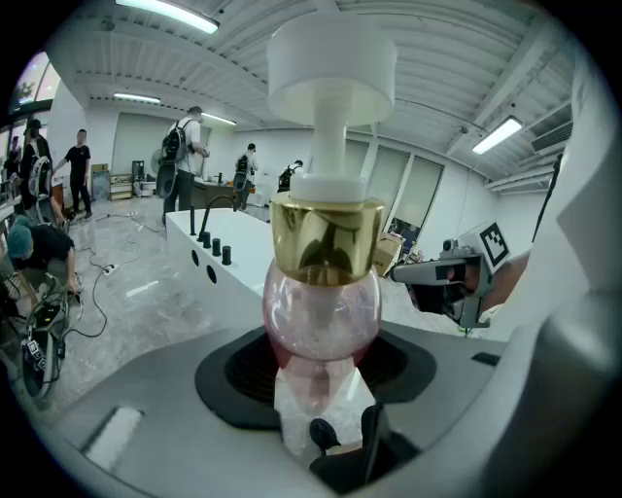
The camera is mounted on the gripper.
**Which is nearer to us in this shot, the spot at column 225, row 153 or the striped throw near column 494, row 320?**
No striped throw in view, so I can't say.

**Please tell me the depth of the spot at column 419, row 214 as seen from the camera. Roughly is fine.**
10 ft

